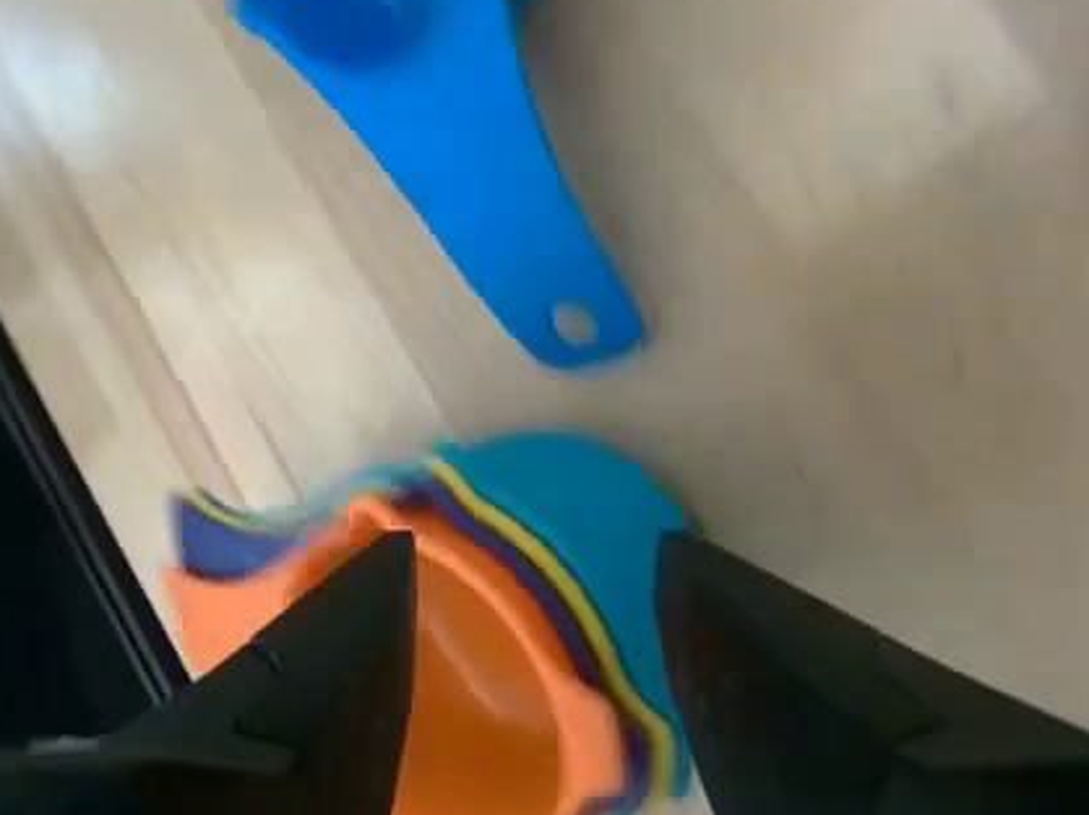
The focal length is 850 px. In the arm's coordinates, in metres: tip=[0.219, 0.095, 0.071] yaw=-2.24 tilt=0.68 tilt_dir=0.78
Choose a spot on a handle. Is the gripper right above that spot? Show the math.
Handle: at (501, 212)
Going straight down, the gripper lands at: (776, 436)
Gap right in the picture ≈ -0.055 m
Gap up in the picture ≈ 0.042 m
Picture right, in the arm's axes = (cos(yaw), sin(yaw)) = (cos(-2.24), sin(-2.24)) = (-0.620, -0.784)
Picture up, in the arm's axes = (-sin(yaw), cos(yaw)) = (0.784, -0.620)
Move = gap right * picture right + gap up * picture up = -0.055 * (-0.620, -0.784) + 0.042 * (0.784, -0.620) = (0.067, 0.017) m
Target = tip + move = (0.219, 0.095) + (0.067, 0.017) = (0.286, 0.112) m
Length of the move = sqrt(0.067^2 + 0.017^2) = 0.069 m
Lined up (within 0.02 m)? 0.069 >= 0.02, so no
